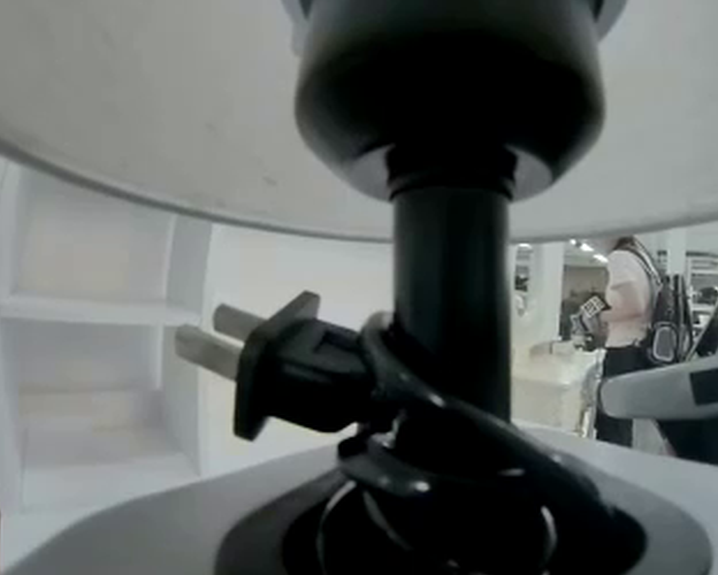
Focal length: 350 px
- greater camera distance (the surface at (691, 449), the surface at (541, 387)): the surface at (541, 387)
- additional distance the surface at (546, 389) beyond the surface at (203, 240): 73 centimeters
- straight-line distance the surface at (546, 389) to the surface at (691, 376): 130 centimeters
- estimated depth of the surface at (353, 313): 101 centimeters
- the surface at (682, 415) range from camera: 14 centimeters
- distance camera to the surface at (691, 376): 13 centimeters
